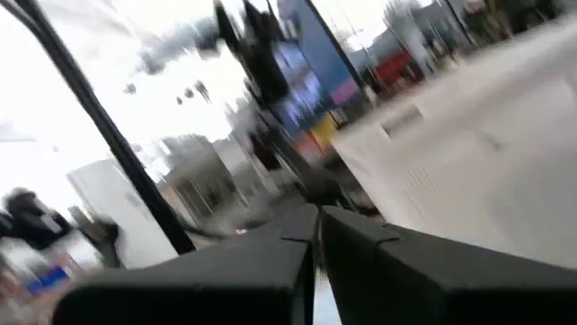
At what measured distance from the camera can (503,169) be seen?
0.906ft

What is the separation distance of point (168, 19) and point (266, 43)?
350.5 centimetres

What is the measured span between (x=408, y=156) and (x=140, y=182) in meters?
0.689

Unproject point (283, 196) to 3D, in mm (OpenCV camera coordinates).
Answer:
(-22, 139, 1294)

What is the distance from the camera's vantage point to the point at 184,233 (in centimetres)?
78.9

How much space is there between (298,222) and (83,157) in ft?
14.652

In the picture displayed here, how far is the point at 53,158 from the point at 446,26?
5.308 m

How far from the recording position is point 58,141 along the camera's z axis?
3667mm

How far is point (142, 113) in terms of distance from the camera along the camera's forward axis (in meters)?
3.929

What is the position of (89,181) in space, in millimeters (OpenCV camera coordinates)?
(-2399, 231, 3731)

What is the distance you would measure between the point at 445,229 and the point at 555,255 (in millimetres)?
111

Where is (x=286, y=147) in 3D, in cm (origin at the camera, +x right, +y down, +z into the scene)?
(-0.7, -4.2, 85.3)

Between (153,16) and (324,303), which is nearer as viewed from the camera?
(324,303)

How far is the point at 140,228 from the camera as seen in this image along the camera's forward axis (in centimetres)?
382.4

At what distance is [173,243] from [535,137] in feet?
2.507

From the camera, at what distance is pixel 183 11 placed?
3.506m

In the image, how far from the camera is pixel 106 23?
10.397 ft

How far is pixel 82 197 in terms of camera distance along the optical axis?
3.666m

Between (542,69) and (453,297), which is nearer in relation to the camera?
(453,297)

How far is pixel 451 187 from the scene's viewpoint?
278mm

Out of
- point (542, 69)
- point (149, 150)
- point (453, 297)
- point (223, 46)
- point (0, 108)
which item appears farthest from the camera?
point (149, 150)

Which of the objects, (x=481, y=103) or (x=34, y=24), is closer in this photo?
(x=481, y=103)

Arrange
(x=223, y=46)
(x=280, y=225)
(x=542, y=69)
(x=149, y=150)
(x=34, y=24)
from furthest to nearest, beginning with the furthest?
(x=149, y=150) > (x=34, y=24) > (x=223, y=46) > (x=542, y=69) > (x=280, y=225)
